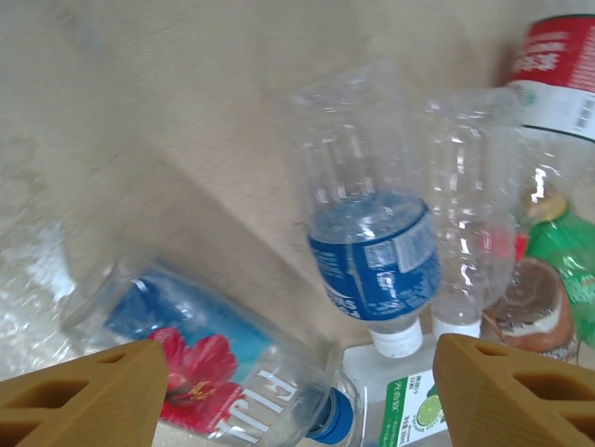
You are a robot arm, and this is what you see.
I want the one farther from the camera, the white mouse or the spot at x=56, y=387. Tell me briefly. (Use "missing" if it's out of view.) missing
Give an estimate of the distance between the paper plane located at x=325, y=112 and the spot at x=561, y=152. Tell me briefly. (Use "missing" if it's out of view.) missing
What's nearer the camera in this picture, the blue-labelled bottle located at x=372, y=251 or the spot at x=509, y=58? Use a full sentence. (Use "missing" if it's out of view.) Between the blue-labelled bottle located at x=372, y=251 and the spot at x=509, y=58, the one more in the foreground is the blue-labelled bottle located at x=372, y=251.
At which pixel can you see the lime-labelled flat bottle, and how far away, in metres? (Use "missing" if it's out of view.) x=409, y=400, 0.228 meters
